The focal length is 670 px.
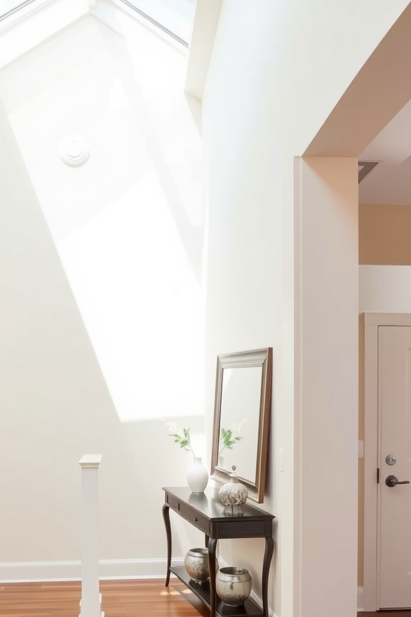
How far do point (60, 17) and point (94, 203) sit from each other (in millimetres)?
1546

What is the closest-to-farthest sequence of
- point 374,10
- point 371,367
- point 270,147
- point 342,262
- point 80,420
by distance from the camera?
point 374,10 < point 342,262 < point 270,147 < point 371,367 < point 80,420

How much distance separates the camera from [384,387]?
4.55 meters

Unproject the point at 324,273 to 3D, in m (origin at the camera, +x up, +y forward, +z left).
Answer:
(0.14, 2.82, -0.49)

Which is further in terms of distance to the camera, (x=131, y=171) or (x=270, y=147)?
(x=131, y=171)

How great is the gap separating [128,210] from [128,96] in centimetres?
98

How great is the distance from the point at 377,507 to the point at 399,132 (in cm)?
237

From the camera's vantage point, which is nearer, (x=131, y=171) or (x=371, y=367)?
(x=371, y=367)

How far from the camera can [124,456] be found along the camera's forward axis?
5.42 meters

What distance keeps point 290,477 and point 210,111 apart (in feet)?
11.5

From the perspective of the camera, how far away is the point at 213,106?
5.35 metres

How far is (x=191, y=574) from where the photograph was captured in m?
4.47

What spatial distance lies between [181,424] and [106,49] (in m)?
3.23

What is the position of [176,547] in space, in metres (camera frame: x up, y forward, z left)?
(-1.96, 5.38, 0.23)

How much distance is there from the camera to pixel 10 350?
17.7 feet

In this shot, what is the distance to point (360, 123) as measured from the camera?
2.51m

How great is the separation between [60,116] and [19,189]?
710 millimetres

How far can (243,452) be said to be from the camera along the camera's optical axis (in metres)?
4.30

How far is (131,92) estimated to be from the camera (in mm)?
5829

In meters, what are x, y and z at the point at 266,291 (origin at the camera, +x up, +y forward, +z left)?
(0.09, 3.89, -0.34)

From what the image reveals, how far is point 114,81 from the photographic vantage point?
19.1ft

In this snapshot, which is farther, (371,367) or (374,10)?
(371,367)

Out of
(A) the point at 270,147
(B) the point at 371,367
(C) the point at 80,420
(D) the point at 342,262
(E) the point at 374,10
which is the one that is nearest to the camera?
(E) the point at 374,10
